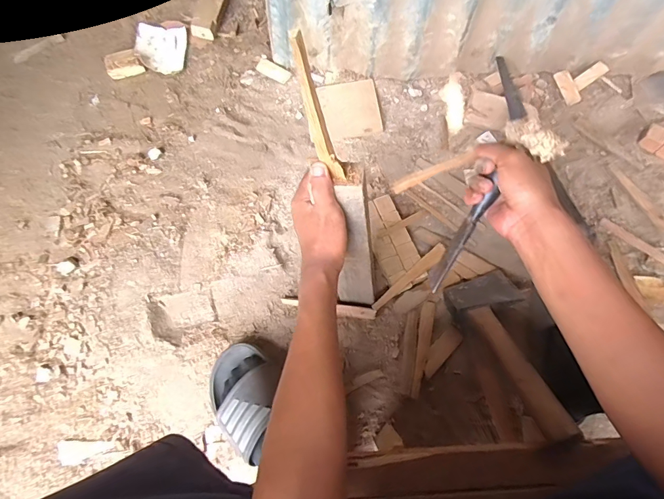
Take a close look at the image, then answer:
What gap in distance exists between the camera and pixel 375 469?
0.412 meters

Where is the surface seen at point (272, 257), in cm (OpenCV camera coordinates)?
(-10.0, 1.3, 66.0)

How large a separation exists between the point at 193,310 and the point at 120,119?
41.0cm

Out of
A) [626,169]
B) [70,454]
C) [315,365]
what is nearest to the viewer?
[315,365]

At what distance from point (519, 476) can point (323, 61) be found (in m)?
0.725

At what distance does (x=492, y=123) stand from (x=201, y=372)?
0.668 metres

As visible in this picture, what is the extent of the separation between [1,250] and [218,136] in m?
0.412

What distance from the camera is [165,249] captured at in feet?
2.155

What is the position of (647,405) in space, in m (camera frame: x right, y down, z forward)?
(0.235, 0.116, 0.293)

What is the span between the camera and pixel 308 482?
0.836 ft

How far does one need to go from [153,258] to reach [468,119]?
24.32 inches

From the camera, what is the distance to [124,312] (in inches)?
24.51

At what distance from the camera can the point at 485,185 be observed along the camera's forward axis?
409 mm

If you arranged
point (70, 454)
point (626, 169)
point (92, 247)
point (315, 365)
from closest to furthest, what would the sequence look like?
point (315, 365)
point (70, 454)
point (92, 247)
point (626, 169)

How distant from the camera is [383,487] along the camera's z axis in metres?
0.404

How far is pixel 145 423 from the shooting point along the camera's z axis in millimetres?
596

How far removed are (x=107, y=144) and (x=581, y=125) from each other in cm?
91.0

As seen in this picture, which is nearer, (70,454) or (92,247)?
(70,454)

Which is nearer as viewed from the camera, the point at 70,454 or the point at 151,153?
the point at 70,454

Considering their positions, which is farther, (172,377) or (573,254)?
(172,377)

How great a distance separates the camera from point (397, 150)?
74.5 centimetres

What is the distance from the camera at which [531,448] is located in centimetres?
44.0

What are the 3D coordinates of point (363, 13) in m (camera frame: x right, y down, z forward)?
(0.053, -0.403, 0.670)
